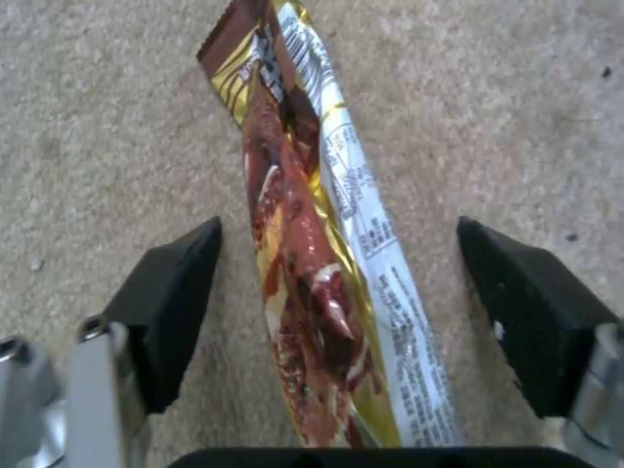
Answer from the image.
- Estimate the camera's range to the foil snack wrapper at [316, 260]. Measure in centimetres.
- 9.4 cm
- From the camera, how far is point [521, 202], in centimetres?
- 12.7 cm
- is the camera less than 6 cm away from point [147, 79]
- No
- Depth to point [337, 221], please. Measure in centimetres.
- 10.4 cm
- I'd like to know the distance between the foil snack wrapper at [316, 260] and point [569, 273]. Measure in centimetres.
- 7.0 cm
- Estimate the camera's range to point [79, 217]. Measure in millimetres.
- 137 mm
